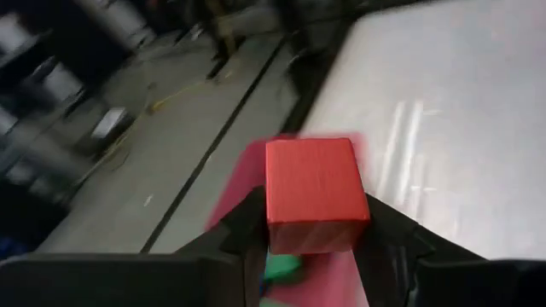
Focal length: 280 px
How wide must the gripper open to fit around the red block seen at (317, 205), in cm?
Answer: About 2.9 centimetres
